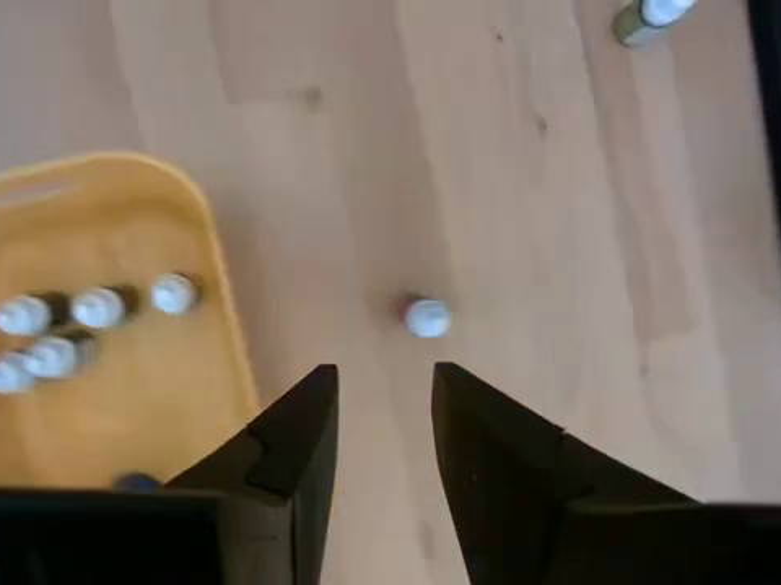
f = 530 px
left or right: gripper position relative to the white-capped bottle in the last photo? right
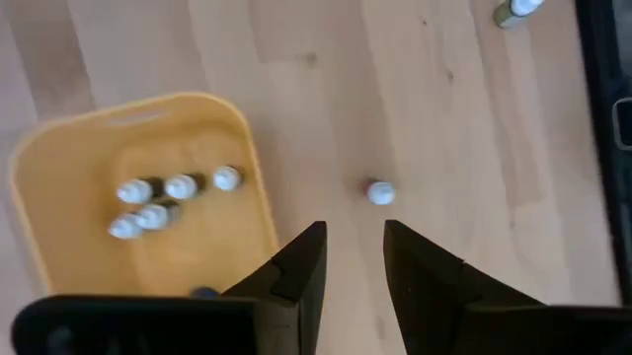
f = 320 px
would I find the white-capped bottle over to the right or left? left
